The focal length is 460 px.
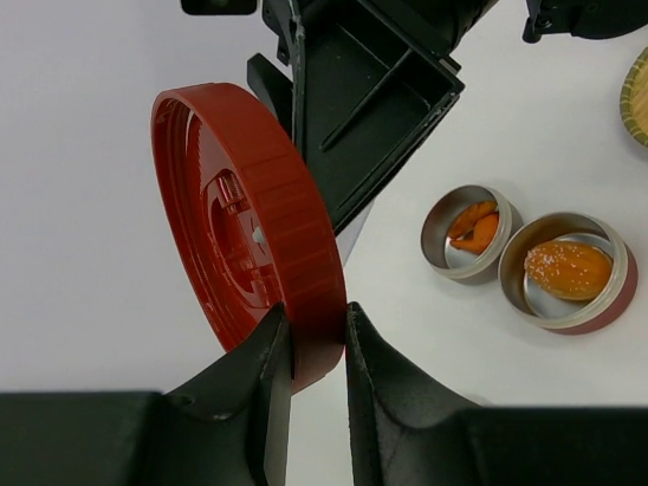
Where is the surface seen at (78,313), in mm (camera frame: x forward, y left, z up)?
(567, 308, -89)

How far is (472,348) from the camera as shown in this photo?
53.1cm

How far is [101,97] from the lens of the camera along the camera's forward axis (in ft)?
1.751

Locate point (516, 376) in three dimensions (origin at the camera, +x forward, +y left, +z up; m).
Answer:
(0.481, -0.200, -0.140)

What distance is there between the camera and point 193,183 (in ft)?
0.659

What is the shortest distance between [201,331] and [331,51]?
1.800ft

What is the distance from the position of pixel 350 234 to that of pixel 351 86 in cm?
58.6

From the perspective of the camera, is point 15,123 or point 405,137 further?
point 15,123

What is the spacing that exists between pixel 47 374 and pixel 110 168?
269 millimetres

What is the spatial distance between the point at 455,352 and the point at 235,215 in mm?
432

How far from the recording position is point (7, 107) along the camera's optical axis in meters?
0.489

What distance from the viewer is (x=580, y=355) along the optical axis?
1.452 ft

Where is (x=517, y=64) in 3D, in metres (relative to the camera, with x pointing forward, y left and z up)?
(0.645, -0.267, 0.246)

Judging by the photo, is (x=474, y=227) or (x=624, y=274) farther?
(x=474, y=227)

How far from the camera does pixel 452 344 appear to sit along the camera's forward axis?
1.812 feet

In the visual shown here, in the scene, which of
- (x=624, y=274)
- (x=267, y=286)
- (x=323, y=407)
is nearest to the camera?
(x=323, y=407)

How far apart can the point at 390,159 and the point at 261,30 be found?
518 mm

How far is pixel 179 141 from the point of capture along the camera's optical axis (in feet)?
0.623

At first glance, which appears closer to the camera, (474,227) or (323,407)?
(323,407)

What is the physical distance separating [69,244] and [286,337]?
0.527 m

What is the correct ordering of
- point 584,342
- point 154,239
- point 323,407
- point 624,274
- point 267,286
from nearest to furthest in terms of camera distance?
point 323,407
point 267,286
point 624,274
point 584,342
point 154,239

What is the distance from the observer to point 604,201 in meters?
0.482

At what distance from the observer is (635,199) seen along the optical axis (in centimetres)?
46.0
